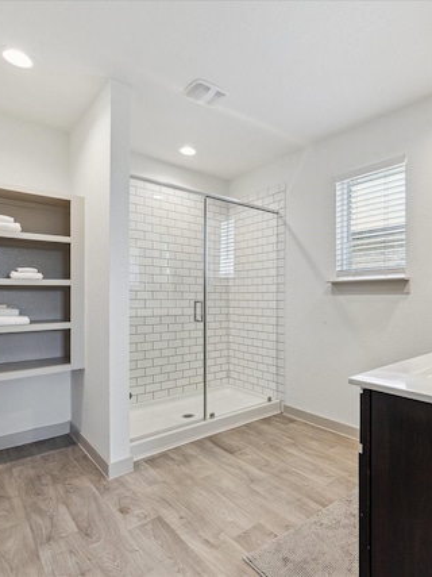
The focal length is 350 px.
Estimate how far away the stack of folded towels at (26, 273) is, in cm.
252.0
